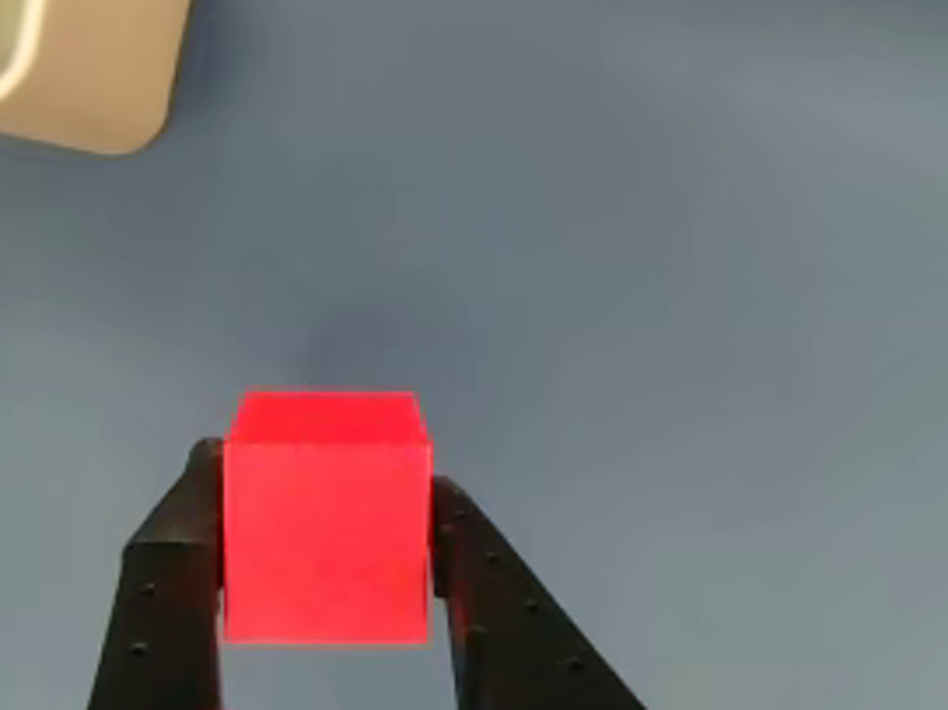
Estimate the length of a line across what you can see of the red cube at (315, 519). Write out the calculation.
Actual span ≈ 3.2 cm
Edge pixels: (225, 519), (428, 519)
Apparent span = 428 − 225 = 203 px
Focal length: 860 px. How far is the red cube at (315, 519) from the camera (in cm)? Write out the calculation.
Depth = focal length × actual span / apparent span = 860 × 3.2 / 203 = 13.6 cm
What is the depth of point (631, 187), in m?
0.190
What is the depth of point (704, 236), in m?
0.191
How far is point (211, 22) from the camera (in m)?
0.187
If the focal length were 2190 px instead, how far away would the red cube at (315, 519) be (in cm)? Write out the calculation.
Depth = focal length × actual span / apparent span = 2190 × 3.2 / 203 = 34.5 cm
